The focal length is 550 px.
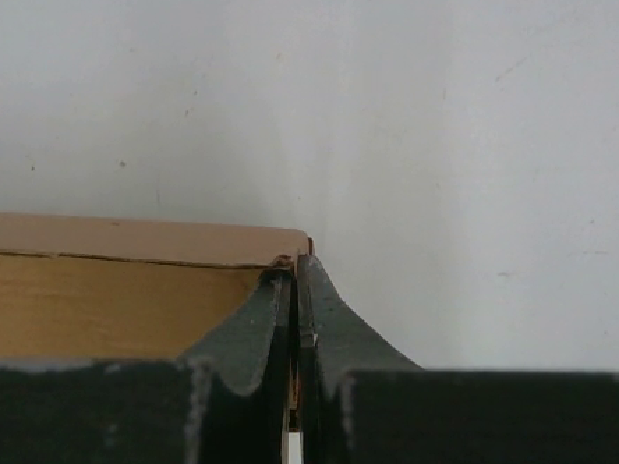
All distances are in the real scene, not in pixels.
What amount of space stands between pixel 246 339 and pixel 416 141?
0.301m

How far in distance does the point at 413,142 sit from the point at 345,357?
305 mm

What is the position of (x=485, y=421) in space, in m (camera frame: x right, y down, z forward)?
(0.010, 0.011, 0.033)

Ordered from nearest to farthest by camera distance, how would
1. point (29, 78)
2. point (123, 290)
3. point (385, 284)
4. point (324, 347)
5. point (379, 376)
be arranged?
1. point (379, 376)
2. point (324, 347)
3. point (123, 290)
4. point (385, 284)
5. point (29, 78)

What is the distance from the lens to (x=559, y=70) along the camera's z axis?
14.70 inches

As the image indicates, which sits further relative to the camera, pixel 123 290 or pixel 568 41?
pixel 568 41

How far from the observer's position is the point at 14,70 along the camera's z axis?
39.2cm

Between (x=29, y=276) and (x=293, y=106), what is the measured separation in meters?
0.241

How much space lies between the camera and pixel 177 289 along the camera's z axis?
168 mm

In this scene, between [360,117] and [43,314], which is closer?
[43,314]

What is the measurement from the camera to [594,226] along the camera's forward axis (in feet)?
1.160

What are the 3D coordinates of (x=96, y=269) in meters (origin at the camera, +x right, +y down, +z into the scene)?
(-0.067, 0.012, 0.171)

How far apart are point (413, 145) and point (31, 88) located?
0.915 feet

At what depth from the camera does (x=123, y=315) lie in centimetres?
17.1

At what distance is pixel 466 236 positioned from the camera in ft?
1.169

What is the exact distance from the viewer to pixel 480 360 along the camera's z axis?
0.342 meters

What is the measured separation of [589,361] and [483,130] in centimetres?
16.1

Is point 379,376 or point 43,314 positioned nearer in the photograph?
point 379,376

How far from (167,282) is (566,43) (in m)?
0.339

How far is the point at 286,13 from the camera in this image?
1.281 ft

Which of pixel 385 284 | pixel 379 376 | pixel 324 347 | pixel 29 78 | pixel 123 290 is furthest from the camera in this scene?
pixel 29 78

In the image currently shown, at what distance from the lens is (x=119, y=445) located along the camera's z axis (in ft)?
0.103

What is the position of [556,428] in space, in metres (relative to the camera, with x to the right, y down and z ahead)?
(0.015, 0.012, 0.033)
